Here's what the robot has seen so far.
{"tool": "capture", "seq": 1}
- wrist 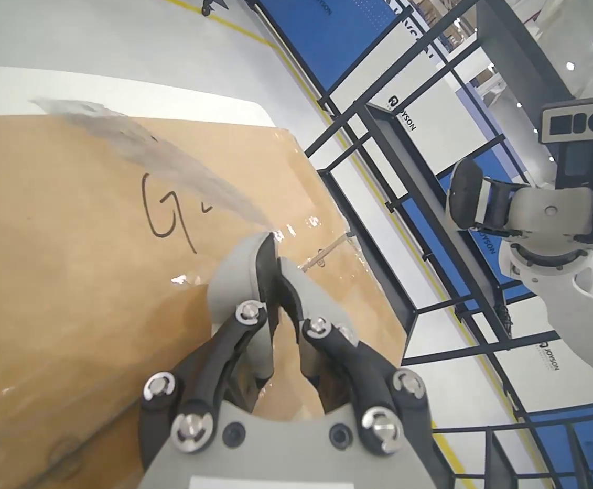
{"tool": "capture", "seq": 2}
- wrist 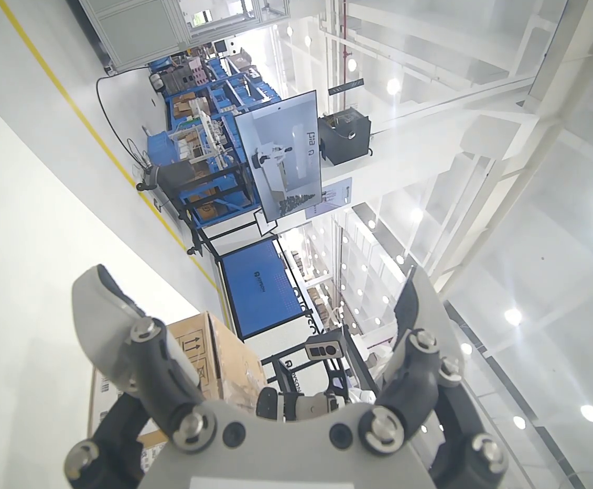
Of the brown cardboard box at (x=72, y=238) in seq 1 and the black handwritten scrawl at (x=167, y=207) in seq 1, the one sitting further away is the black handwritten scrawl.
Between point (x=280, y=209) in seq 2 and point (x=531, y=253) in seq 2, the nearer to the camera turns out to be point (x=280, y=209) in seq 2.
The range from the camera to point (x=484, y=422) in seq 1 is 211.4 cm.
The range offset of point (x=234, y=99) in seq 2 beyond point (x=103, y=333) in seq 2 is 444.3 cm.
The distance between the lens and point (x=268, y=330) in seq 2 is 343.2 cm.
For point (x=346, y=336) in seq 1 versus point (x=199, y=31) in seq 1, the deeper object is point (x=199, y=31) in seq 1.
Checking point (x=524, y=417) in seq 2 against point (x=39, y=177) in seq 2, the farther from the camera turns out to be point (x=524, y=417) in seq 2.
